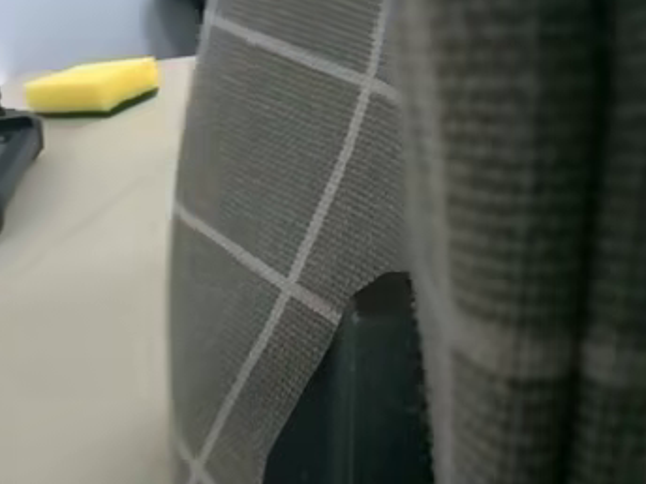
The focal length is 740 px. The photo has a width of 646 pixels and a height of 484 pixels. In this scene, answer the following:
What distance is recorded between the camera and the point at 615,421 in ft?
0.165

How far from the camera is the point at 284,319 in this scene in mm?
108

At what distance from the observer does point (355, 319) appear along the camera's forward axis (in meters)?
0.076

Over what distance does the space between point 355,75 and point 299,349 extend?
0.129ft

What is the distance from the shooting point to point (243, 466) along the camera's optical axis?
0.367 feet

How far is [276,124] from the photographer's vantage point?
0.371ft

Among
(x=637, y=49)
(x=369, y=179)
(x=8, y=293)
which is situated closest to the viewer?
(x=637, y=49)

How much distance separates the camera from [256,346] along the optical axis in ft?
0.366

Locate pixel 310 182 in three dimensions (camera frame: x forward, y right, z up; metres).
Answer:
(0.107, -0.002, 0.008)

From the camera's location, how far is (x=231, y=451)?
11.4 centimetres

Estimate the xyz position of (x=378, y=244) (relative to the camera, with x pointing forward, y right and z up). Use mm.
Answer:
(98, 7, 0)

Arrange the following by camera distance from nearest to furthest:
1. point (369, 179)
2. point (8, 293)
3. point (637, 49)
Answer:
point (637, 49)
point (369, 179)
point (8, 293)

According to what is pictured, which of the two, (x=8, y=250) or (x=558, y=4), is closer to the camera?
(x=558, y=4)

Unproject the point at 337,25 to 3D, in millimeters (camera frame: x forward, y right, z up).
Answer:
(108, 2, 32)

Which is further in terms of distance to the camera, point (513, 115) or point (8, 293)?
point (8, 293)

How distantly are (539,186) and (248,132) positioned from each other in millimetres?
76

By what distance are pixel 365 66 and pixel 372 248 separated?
26 millimetres

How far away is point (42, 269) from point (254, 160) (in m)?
0.293

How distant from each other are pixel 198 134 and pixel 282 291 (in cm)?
3.5

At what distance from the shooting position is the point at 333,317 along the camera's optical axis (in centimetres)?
10.1

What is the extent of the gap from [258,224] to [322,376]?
4.5 centimetres

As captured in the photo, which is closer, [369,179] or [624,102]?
[624,102]

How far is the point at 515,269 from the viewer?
4.9 cm
